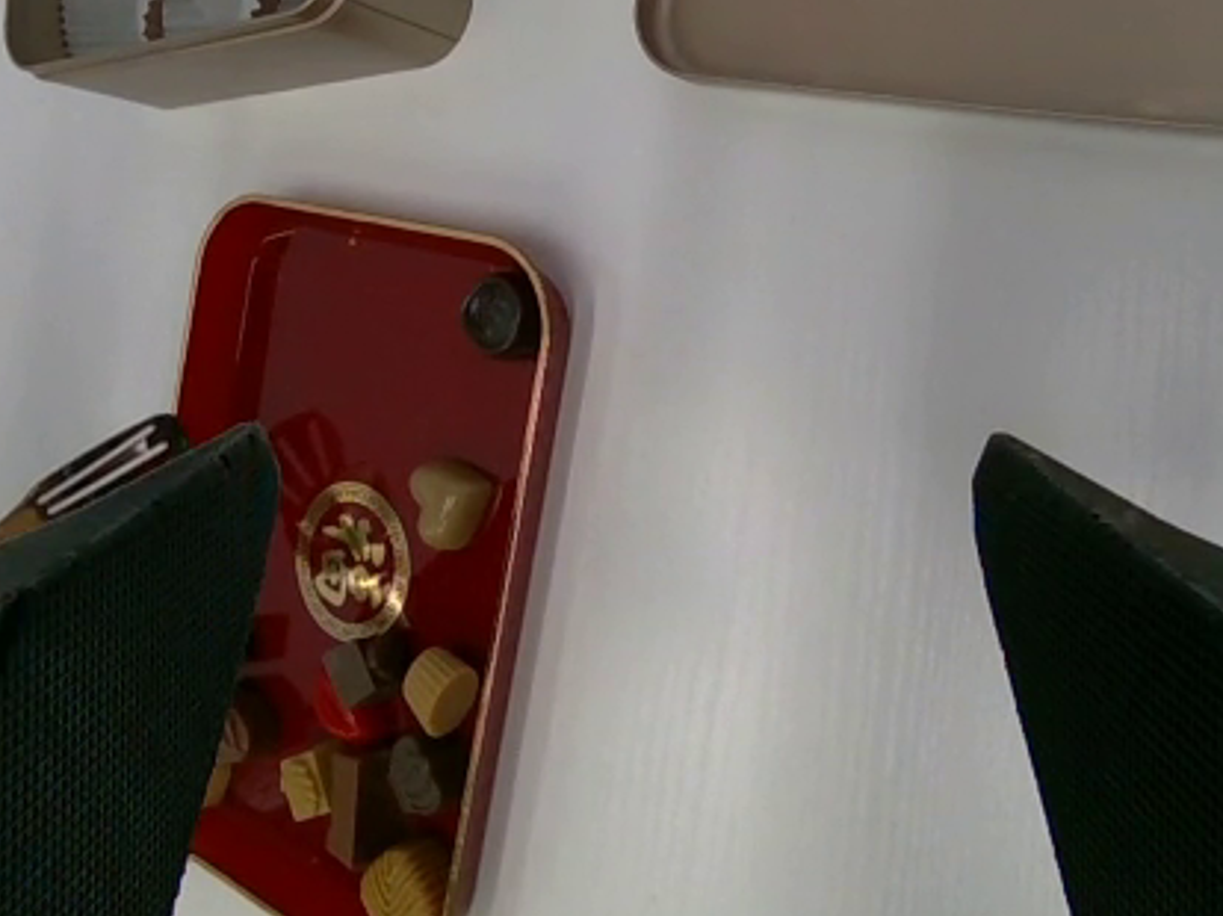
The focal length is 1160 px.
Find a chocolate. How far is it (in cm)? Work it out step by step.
Pixel: (423, 769)
Opposite edges: (426, 740), (426, 814)
Apparent size = 814 - 740 = 74 px
Physical size ≈ 2.2 cm
Distance = focal length · physical size / apparent size = 1160 · 2.2 / 74 = 34.5 cm
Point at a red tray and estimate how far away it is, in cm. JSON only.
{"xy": [326, 335], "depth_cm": 41.5}
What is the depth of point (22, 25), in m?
0.443
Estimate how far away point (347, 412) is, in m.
0.407
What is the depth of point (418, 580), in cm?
38.3
